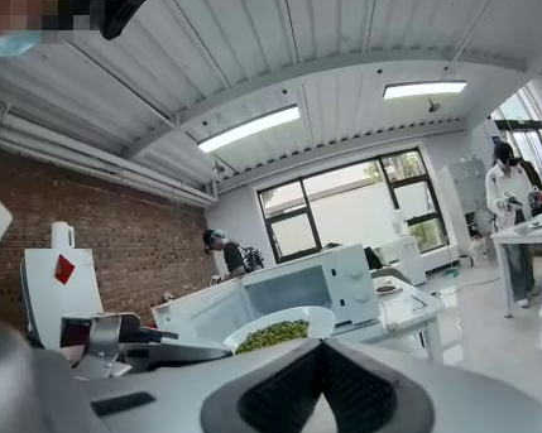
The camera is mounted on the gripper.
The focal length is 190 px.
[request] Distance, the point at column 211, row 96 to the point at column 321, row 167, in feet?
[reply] 7.6 ft.
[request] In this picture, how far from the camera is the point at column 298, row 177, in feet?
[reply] 12.5 ft.
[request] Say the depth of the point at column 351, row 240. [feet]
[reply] 10.8 ft.
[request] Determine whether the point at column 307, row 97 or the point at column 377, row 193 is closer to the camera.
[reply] The point at column 307, row 97.
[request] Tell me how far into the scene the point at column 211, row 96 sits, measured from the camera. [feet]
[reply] 6.3 ft.
